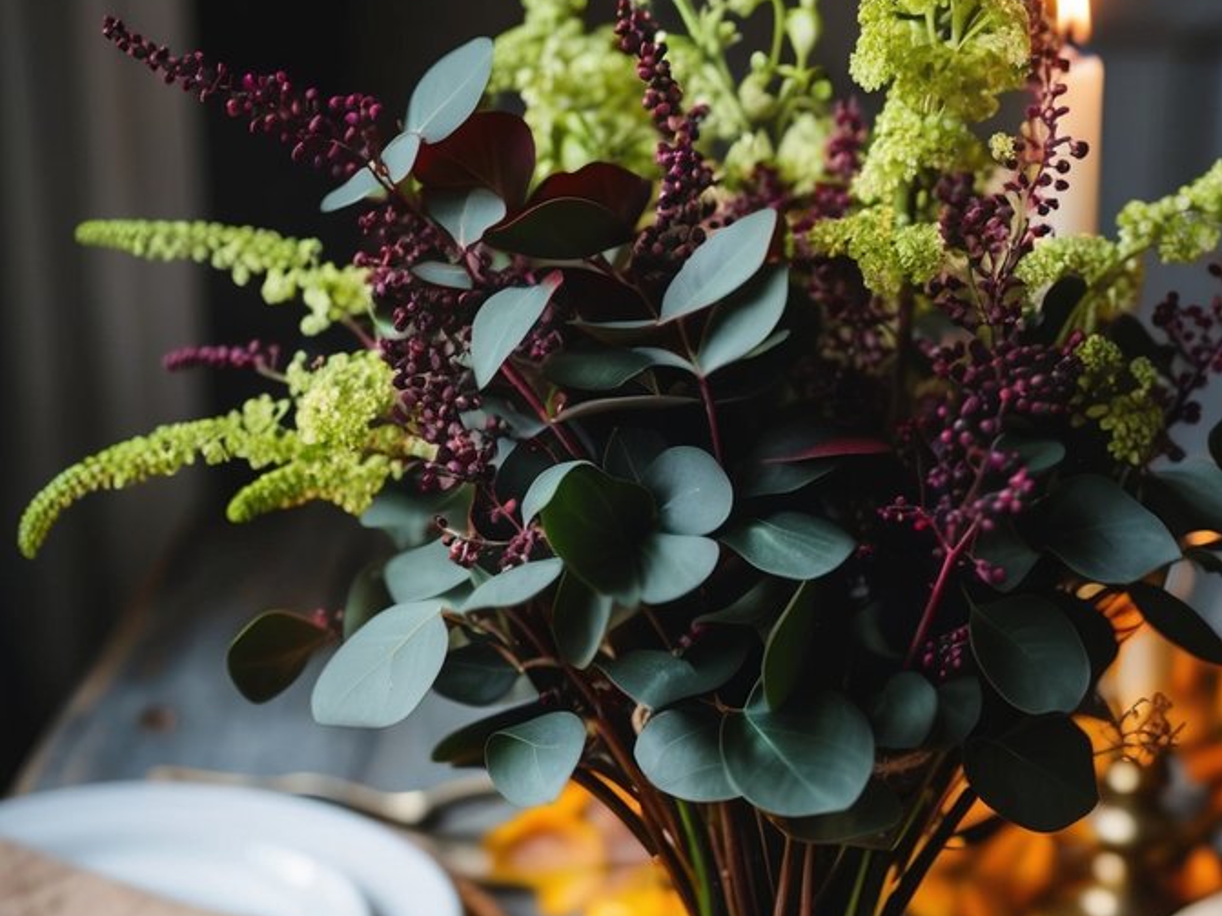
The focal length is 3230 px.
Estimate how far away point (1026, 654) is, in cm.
73.7
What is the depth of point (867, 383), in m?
0.796
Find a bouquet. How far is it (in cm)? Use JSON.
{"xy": [751, 523], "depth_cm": 74.0}
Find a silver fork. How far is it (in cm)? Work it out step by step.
Location: (348, 793)
Opposite edges: (150, 774), (494, 796)
Size in the image = √((494 − 150)² + (796 − 774)²) = 345 px
Actual size ≈ 12.8 cm
Depth = focal length × actual size ÷ size in the image = 3230 × 12.8 ÷ 345 = 119.8 cm
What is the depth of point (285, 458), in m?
0.772
